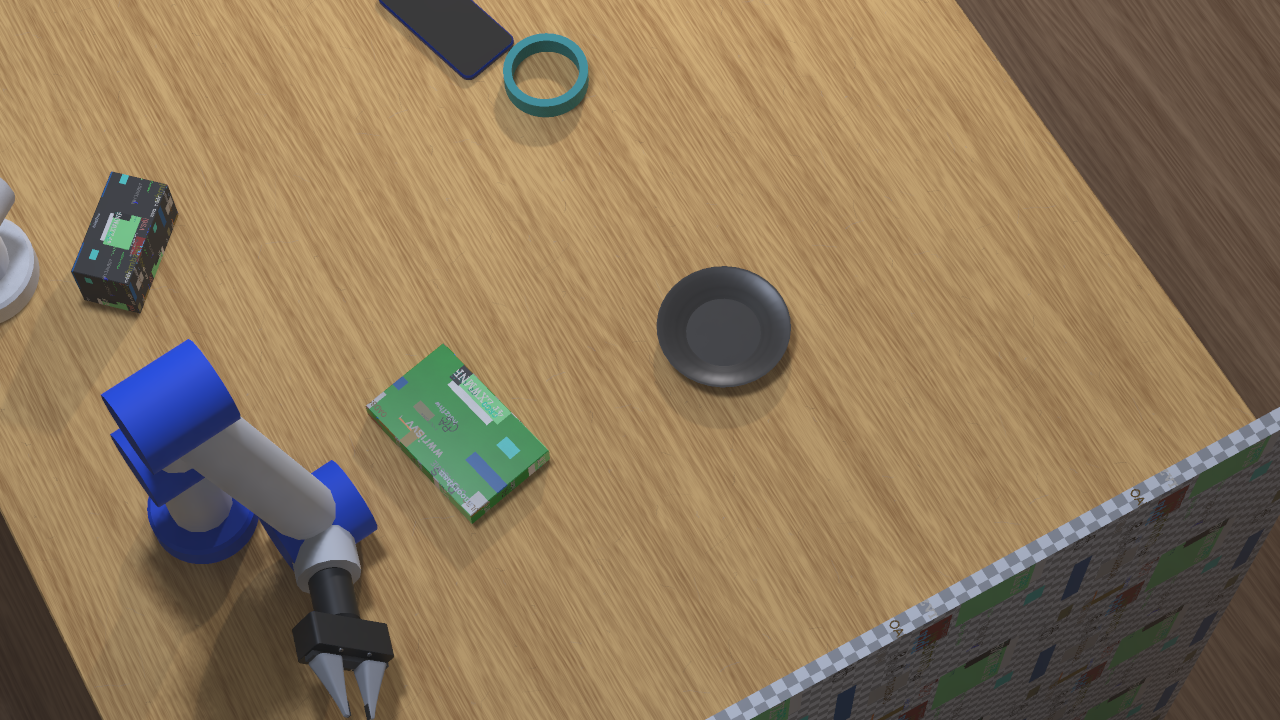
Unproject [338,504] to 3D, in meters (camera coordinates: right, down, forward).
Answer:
(-0.304, 0.146, 2.630)

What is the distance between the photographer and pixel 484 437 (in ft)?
8.950

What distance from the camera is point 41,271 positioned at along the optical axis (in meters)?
2.844

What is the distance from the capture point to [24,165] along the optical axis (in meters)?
2.900

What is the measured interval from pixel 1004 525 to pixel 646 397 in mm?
399

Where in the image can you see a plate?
(723, 326)

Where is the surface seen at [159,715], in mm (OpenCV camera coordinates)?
(-484, 358, 2631)

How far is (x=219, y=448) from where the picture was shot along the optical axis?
2.379 m

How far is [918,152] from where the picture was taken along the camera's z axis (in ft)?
9.484

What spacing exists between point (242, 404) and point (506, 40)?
52.1 cm

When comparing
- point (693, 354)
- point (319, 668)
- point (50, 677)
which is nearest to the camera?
point (319, 668)

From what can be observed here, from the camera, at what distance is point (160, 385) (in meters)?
2.303

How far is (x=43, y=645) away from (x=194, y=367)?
1415 millimetres

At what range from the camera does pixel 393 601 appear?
2679 mm

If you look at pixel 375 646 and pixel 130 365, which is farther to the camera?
pixel 130 365

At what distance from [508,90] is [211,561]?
627 millimetres

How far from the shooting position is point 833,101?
292.0 cm

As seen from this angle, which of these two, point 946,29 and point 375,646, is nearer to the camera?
point 375,646
